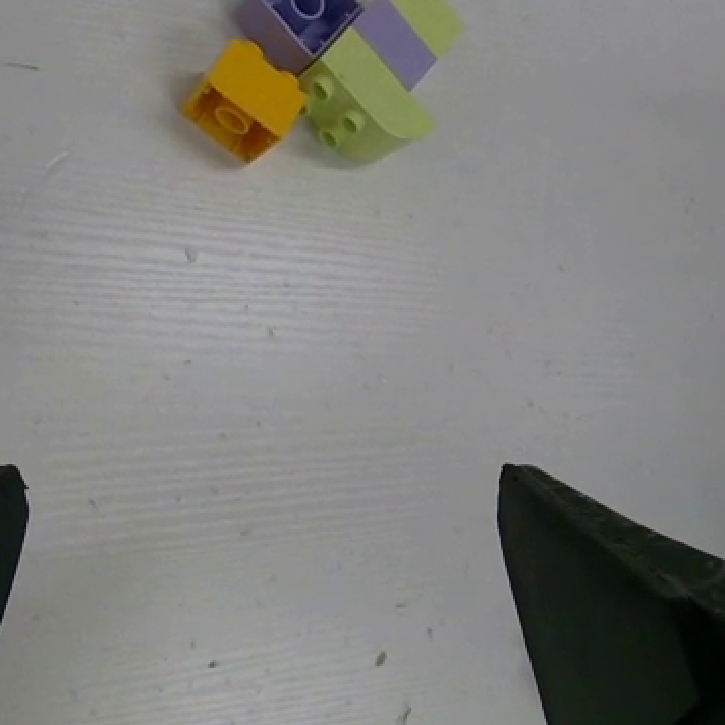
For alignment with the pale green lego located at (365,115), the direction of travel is right.
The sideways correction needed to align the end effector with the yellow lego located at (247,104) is 0.7 cm left.
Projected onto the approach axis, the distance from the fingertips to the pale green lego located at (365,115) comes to 17.4 cm.
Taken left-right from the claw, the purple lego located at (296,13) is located 1.0 cm right.
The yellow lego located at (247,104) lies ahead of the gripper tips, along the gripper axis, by 15.9 cm.
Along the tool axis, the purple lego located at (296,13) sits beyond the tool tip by 20.0 cm.
